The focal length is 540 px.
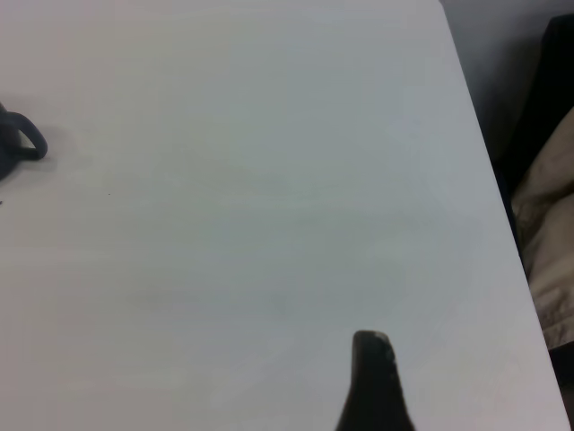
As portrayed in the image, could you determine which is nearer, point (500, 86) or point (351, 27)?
point (351, 27)

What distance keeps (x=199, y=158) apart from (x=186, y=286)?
15.1cm

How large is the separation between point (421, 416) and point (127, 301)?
0.896 feet

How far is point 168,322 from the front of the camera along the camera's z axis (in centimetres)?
48.7

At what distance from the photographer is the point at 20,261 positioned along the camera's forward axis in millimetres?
515

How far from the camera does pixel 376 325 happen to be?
492mm

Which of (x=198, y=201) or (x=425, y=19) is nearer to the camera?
(x=198, y=201)

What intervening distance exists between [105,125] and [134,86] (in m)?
0.064

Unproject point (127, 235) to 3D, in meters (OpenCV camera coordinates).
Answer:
(-0.150, 0.015, 0.533)

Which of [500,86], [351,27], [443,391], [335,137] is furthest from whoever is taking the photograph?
[500,86]

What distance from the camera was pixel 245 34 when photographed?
0.693 meters

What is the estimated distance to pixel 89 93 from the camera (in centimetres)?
62.9

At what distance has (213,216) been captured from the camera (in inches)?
21.60

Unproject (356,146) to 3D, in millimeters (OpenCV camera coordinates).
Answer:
(82, -81, 603)

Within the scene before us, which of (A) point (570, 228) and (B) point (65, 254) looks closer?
(B) point (65, 254)

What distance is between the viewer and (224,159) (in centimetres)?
58.8

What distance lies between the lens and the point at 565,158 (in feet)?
2.678

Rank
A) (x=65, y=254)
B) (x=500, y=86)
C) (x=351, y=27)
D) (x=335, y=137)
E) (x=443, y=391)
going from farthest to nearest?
(x=500, y=86)
(x=351, y=27)
(x=335, y=137)
(x=65, y=254)
(x=443, y=391)

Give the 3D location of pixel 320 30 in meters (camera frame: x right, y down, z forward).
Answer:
(0.049, -0.244, 0.703)

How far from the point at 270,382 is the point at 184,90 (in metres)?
0.354

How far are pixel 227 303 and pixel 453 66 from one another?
0.409 metres

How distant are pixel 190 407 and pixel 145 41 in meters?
0.448

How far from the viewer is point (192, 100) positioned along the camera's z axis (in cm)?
63.1
